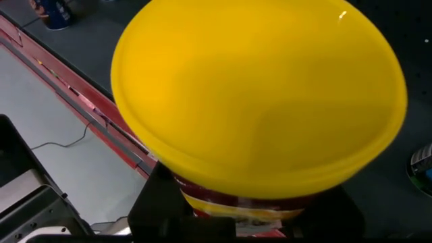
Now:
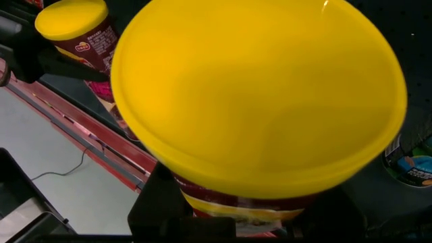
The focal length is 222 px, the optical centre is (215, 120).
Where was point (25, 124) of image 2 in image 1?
[30, 92]
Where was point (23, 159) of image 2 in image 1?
[26, 127]
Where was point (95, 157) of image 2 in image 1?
[98, 132]
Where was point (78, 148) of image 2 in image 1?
[81, 121]
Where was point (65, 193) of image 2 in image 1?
[65, 164]
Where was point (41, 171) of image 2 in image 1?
[43, 141]
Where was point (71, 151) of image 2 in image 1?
[74, 124]
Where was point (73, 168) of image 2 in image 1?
[75, 141]
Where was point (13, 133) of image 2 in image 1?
[18, 101]
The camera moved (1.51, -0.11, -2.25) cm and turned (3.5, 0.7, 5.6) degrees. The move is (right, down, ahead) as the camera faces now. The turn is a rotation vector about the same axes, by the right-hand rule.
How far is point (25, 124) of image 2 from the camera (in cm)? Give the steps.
In image 1: (30, 92)
Lens distortion: small
Without the rotation = (30, 92) rotated by (-3.5, -0.7, -5.6) degrees = (25, 124)
Shift in x = 25 - 25 = 0 px, too small to triangulate
Estimated depth ≈ 165.0 cm
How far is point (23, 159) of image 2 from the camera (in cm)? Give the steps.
In image 1: (26, 127)
Lens distortion: small
Without the rotation = (26, 127) rotated by (-3.5, -0.7, -5.6) degrees = (22, 160)
Shift in x = 22 - 23 = -1 px, too small to triangulate
Estimated depth ≈ 150.4 cm
